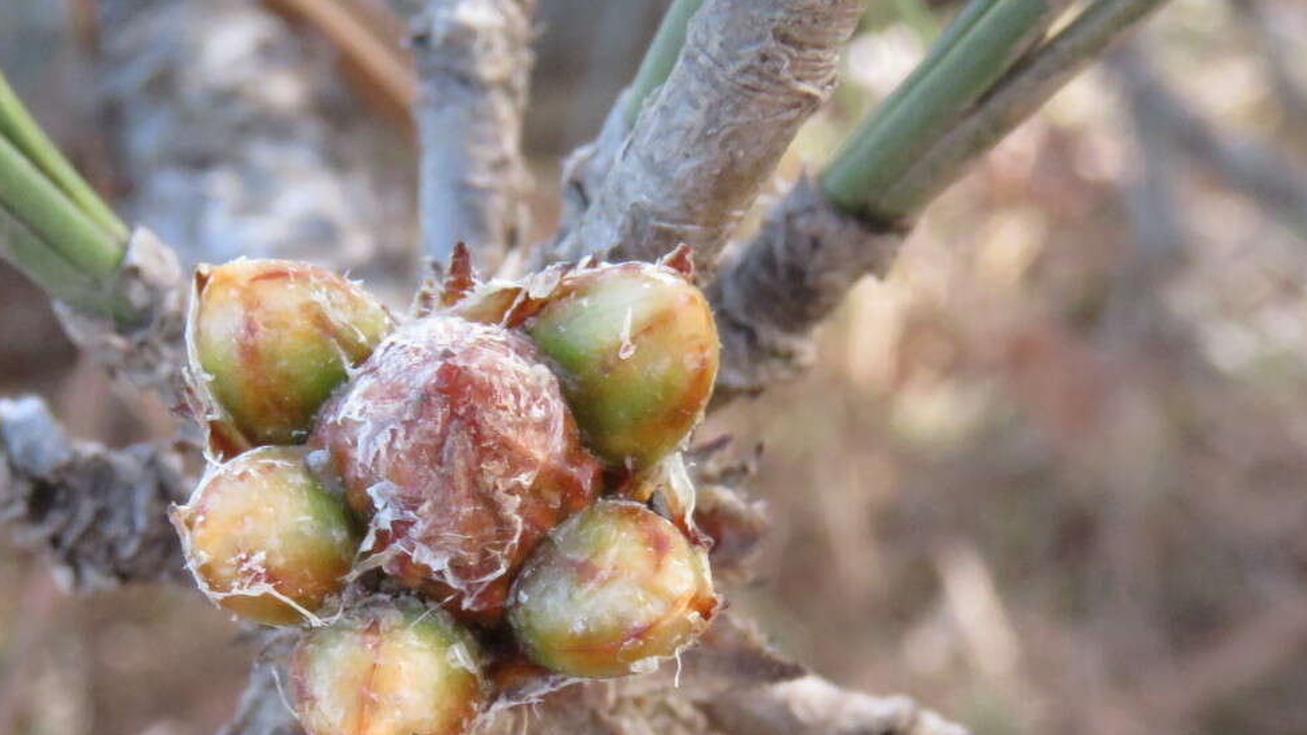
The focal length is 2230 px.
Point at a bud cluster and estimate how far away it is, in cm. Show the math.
Location: (446, 488)
Endpoints: (177, 516), (677, 461)
Apparent size = √((677 − 177)² + (516 − 461)²) = 503 px
Real size ≈ 1.4 cm
Depth = focal length × real size ÷ apparent size = 2230 × 1.4 ÷ 503 = 6.2 cm
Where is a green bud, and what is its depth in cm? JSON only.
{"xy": [611, 593], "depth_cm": 6.0}
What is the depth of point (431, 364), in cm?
6.0
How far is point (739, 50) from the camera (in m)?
0.066
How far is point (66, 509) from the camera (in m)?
0.080
